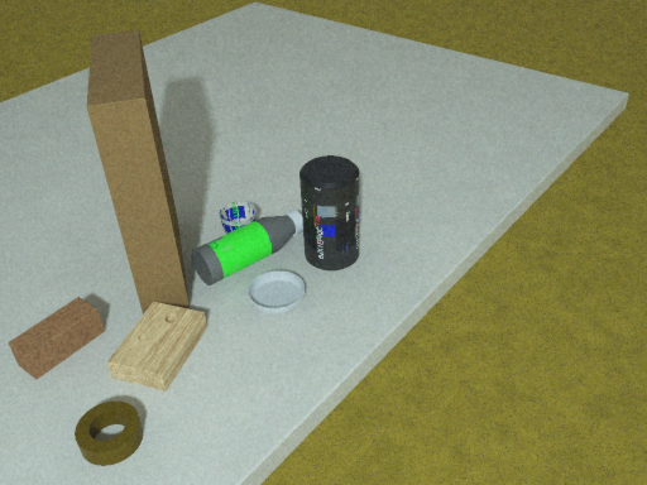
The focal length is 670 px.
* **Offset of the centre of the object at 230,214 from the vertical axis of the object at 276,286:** 137 millimetres
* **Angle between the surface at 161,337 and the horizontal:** 0 degrees
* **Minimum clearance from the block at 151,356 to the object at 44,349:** 43 millimetres
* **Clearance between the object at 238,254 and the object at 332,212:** 11 millimetres
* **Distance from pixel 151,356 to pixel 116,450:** 103 millimetres
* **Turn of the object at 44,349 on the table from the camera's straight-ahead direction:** 40 degrees
